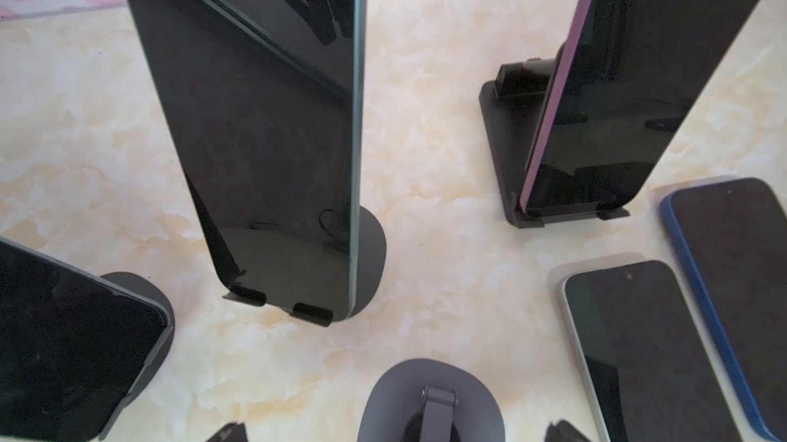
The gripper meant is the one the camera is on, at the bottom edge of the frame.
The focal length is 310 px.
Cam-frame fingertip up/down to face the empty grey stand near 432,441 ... down
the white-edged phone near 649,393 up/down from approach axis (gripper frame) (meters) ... down: 0.05
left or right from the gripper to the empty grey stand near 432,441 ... right
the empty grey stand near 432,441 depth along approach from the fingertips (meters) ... 0.04
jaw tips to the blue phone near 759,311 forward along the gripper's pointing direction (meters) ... 0.09
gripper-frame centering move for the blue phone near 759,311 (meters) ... right: 0.22, then down: 0.02
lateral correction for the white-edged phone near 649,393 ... right
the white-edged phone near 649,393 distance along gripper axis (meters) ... 0.06
